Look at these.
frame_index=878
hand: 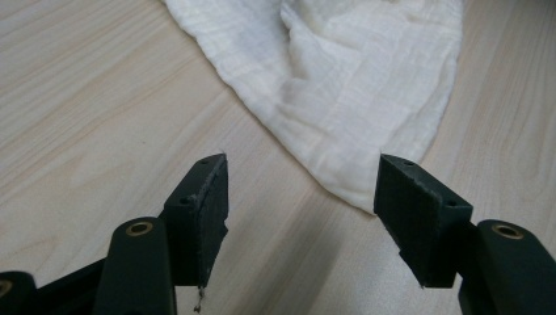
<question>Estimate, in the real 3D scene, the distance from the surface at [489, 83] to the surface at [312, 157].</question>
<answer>about 12.8 centimetres</answer>
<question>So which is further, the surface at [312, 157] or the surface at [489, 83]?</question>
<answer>the surface at [489, 83]</answer>
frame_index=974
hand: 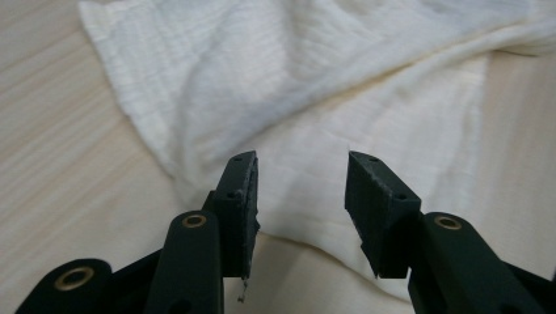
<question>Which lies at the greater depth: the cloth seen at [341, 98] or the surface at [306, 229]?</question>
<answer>the cloth seen at [341, 98]</answer>
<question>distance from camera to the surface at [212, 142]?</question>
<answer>about 15.2 centimetres</answer>
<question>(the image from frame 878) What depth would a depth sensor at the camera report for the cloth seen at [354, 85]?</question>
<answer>about 16.5 centimetres</answer>
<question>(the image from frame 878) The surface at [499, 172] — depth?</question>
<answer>about 14.7 centimetres</answer>
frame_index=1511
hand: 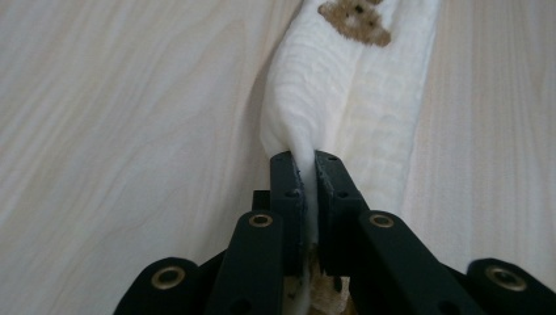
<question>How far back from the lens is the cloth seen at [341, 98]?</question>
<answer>about 12.3 centimetres</answer>
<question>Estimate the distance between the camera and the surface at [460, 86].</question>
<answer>about 15.5 centimetres</answer>
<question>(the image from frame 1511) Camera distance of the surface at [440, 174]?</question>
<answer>about 13.4 centimetres</answer>
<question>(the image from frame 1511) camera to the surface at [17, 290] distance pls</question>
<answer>about 9.8 centimetres</answer>
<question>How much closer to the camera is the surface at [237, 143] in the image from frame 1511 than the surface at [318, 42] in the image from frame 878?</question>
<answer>5.2 centimetres</answer>
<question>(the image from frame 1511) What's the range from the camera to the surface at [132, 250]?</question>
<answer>about 10.7 centimetres</answer>
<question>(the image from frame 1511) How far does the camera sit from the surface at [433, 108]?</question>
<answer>about 14.7 centimetres</answer>
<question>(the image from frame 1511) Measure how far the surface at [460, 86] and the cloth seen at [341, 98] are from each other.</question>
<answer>about 8.1 centimetres</answer>
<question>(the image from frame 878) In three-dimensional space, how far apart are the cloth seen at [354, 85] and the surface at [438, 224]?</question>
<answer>about 11.3 centimetres</answer>
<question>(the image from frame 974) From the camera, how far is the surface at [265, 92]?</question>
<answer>about 17.0 centimetres</answer>
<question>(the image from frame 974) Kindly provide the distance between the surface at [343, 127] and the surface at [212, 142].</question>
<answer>about 7.4 centimetres</answer>
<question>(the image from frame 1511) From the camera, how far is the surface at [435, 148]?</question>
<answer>about 13.9 centimetres</answer>
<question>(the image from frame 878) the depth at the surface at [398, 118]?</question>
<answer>about 15.7 centimetres</answer>
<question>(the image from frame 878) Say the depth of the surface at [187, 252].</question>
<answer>about 6.7 centimetres</answer>
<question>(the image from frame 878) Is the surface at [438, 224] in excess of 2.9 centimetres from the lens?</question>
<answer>yes</answer>
